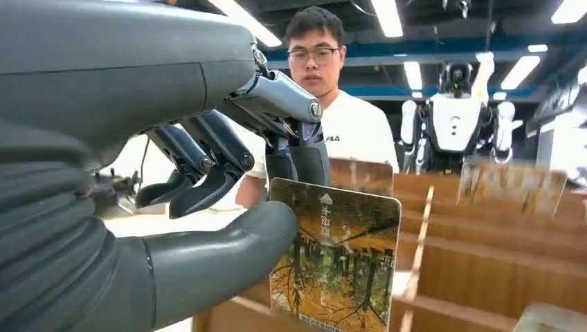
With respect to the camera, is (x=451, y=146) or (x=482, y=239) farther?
(x=451, y=146)

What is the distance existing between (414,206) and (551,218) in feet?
0.265

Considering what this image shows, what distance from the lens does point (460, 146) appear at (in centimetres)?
177.5

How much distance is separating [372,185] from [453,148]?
180.9cm

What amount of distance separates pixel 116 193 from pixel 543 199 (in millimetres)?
553

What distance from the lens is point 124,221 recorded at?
499 millimetres

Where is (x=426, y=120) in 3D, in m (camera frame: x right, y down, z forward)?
(0.820, -0.299, 1.892)

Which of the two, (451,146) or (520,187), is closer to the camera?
(520,187)

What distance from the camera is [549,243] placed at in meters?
0.166

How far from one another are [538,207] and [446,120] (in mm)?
1799

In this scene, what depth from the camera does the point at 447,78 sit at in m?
1.919

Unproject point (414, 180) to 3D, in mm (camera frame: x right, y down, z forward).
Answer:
(96, 11, 246)

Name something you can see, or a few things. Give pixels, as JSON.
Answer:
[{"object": "card", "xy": [335, 266]}]

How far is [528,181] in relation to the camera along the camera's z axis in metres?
0.185

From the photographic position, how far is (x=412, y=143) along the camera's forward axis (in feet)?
6.230

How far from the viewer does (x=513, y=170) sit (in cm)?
18.6

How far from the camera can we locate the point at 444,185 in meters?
0.233
